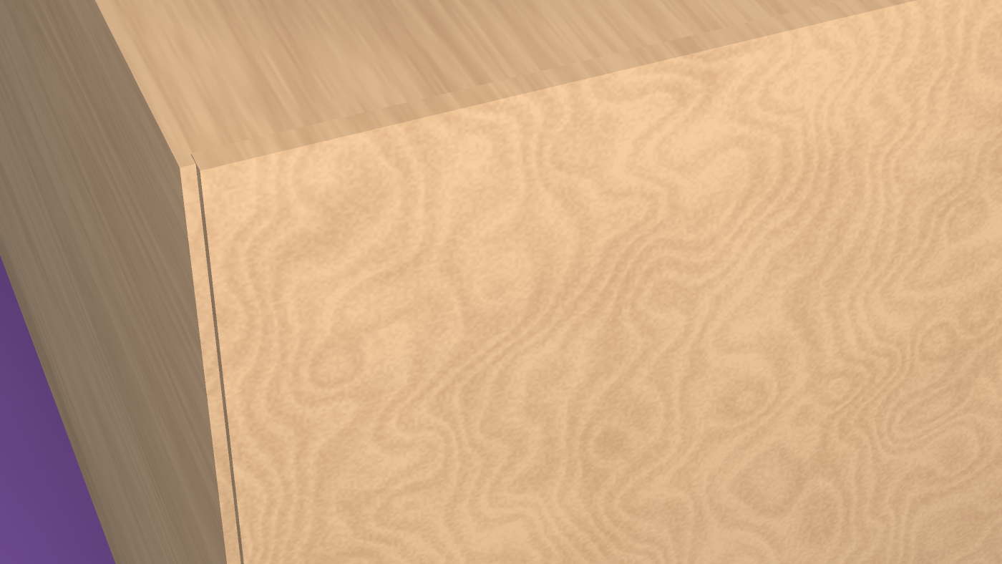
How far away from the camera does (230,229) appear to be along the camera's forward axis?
448 mm

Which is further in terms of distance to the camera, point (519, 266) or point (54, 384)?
point (54, 384)

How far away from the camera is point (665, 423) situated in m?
0.544

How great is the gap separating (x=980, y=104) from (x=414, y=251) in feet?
0.498

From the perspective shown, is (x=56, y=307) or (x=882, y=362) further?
(x=56, y=307)

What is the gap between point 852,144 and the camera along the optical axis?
0.509m

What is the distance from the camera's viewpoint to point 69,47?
548 mm

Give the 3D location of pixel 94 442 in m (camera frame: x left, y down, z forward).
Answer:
(0.147, 0.058, 0.745)

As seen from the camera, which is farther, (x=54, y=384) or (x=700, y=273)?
(x=54, y=384)

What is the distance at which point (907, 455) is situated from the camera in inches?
23.43

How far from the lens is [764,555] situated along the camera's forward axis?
0.597 metres

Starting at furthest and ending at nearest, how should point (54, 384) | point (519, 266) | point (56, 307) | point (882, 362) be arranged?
point (54, 384)
point (56, 307)
point (882, 362)
point (519, 266)

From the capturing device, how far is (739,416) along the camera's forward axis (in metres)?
0.555

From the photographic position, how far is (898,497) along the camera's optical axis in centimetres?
60.6

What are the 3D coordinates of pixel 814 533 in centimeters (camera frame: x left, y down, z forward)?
(-9.1, 7.3, 60.0)

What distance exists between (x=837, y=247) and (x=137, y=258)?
179 mm

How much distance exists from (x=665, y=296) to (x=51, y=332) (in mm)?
350

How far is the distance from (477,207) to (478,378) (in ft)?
0.174

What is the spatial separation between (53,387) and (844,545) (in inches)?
14.51

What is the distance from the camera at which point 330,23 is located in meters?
0.480

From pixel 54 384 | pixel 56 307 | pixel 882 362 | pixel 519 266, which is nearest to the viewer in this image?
pixel 519 266

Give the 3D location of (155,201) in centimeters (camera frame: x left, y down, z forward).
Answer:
(8.0, -1.9, 47.8)

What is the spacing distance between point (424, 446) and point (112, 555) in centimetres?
30.7
